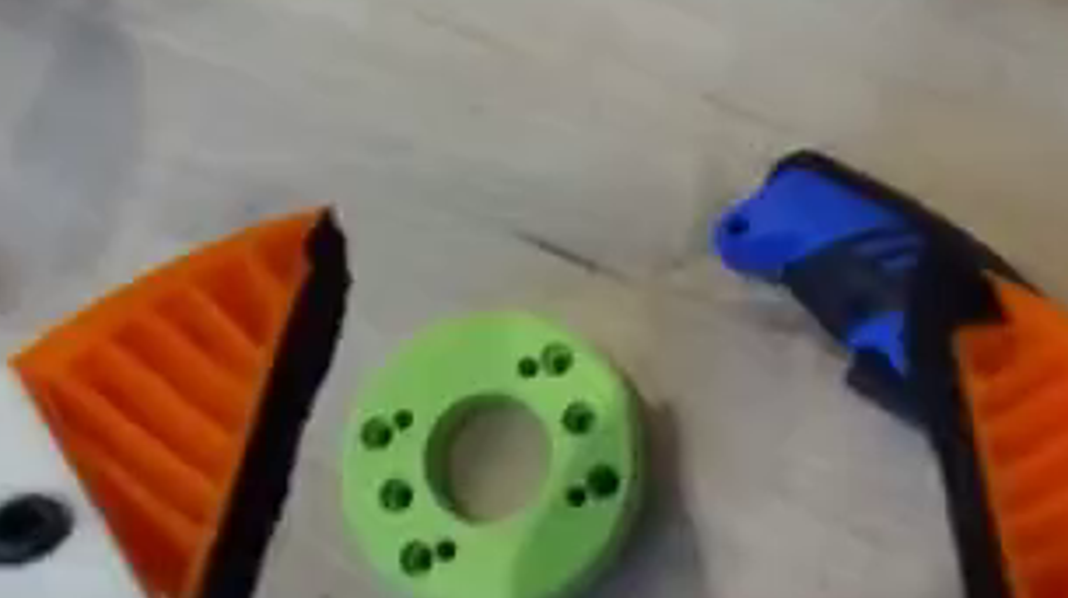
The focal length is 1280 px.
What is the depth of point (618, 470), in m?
0.36
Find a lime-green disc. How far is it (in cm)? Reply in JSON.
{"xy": [505, 564], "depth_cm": 35.7}
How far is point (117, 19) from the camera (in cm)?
46.1
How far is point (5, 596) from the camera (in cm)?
13.2
